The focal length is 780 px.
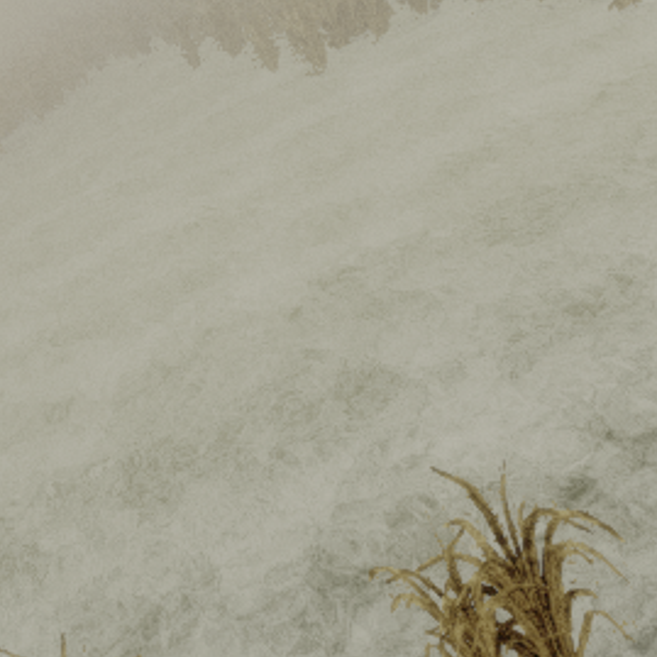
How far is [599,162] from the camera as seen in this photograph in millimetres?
10501

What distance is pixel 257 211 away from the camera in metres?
14.4

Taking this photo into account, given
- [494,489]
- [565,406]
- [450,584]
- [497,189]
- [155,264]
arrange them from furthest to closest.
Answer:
[155,264]
[497,189]
[565,406]
[494,489]
[450,584]

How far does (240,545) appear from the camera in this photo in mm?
7015

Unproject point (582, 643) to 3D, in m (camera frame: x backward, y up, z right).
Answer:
(-4.25, -1.81, 1.45)

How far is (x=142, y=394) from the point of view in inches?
411

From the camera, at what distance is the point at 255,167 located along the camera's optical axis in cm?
1655

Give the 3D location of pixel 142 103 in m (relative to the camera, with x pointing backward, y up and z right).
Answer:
(-27.14, 7.09, -6.10)

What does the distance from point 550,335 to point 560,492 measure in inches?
86.3

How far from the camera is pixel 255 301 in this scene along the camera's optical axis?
11389 mm

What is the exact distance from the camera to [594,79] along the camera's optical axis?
42.2ft

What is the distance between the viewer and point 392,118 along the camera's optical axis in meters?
15.5

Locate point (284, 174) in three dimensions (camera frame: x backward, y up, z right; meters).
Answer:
(-15.44, 2.77, -0.84)

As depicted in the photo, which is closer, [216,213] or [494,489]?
[494,489]

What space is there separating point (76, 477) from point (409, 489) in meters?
4.60

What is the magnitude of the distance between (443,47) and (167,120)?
29.7 ft

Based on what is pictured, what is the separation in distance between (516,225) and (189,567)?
5816 millimetres

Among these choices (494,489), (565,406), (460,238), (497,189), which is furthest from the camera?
(497,189)

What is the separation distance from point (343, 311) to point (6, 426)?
5.39 metres

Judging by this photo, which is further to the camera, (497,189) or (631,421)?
(497,189)

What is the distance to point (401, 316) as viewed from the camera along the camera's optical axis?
9.35 metres

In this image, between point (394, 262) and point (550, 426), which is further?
point (394, 262)

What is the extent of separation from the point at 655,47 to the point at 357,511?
31.7 ft
